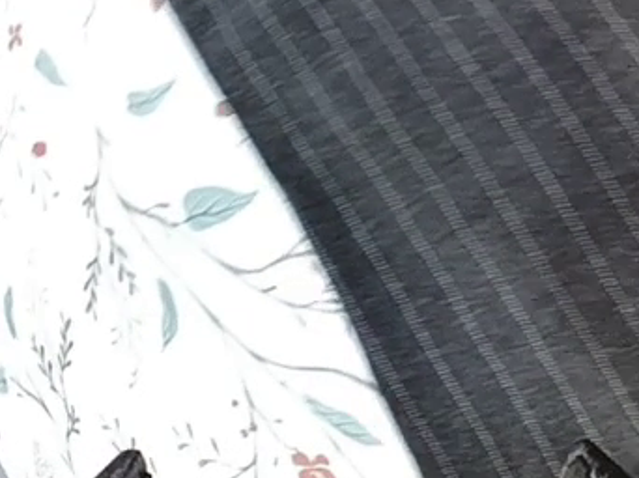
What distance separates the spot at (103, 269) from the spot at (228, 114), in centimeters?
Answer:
8.1 centimeters
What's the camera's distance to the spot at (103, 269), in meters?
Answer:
Maybe 0.227 meters.
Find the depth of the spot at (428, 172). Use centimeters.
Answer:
Maybe 15.9 centimeters.
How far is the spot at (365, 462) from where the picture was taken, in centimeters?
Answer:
I'd say 18.0 centimeters.
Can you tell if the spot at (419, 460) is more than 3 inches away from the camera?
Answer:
yes
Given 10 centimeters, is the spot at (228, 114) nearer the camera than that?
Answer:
no
